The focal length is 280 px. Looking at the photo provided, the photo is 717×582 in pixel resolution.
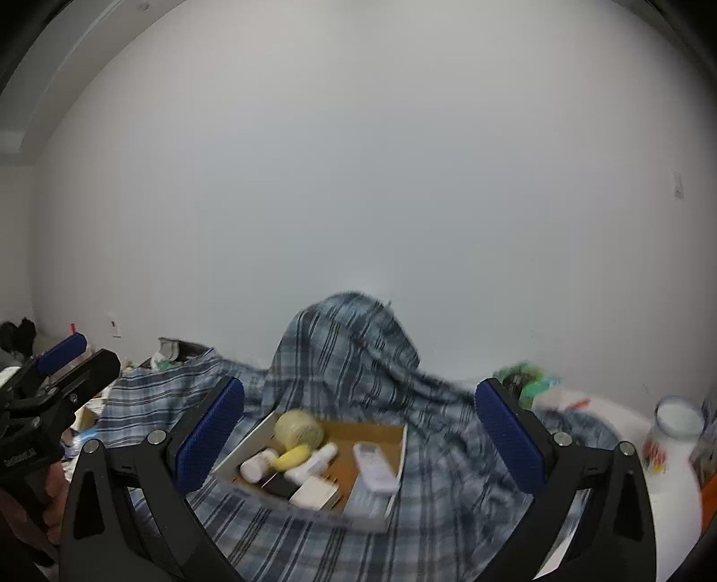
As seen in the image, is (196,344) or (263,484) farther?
(196,344)

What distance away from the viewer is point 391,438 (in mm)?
399

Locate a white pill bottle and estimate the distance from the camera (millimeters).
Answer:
(259,464), 298 millimeters

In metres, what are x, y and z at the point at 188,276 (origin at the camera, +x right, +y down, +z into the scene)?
(-0.471, -0.064, 0.664)

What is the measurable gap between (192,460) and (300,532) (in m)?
0.29

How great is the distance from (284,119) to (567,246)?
0.73 meters

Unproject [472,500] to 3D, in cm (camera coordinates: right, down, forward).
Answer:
(13.4, 23.5, 23.6)

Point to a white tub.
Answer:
[675, 430]

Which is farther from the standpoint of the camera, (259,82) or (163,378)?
(259,82)

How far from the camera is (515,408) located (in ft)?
0.26

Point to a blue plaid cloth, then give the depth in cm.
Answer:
(448, 469), 31.8 cm

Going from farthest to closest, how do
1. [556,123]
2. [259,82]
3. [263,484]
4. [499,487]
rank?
[259,82] > [556,123] > [263,484] > [499,487]

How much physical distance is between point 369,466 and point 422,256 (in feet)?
1.35

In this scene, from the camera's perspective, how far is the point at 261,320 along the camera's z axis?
0.65 m

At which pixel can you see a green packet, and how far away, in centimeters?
(529, 381), 43.2 centimeters

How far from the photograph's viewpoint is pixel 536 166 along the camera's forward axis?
0.47 m

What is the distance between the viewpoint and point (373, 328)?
466 millimetres

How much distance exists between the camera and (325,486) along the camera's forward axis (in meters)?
0.28

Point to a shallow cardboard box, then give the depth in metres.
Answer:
[309,511], 0.242 metres

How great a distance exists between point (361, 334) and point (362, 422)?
15.7 centimetres

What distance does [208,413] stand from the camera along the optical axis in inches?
3.08

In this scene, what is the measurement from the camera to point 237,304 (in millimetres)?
650

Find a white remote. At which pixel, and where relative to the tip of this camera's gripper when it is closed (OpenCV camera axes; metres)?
(375, 466), offset (0.022, 0.178, 0.176)
